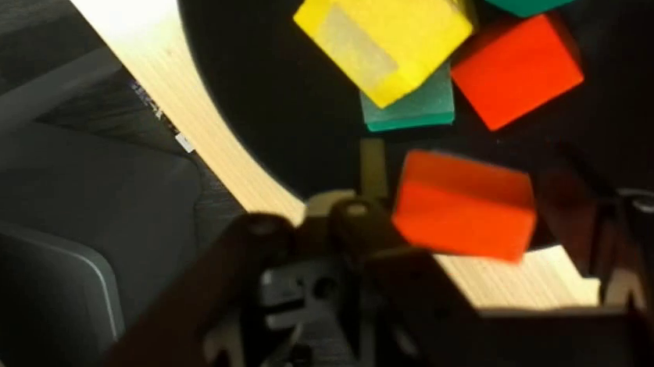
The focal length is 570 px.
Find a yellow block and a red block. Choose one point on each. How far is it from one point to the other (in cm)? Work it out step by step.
Yellow block: pixel (384, 18), depth ≈ 16.5 cm
Red block: pixel (466, 205), depth ≈ 15.3 cm
Offset across the image ≈ 5.7 cm
Depth offset = 16.5 - 15.3 = 1.2 cm
Distance = √(offset across the image² + depth offset²) = √(5.7² + 1.2²) = 5.8 cm
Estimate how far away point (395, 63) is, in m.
0.17
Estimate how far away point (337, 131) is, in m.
0.22
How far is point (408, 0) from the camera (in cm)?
16.4
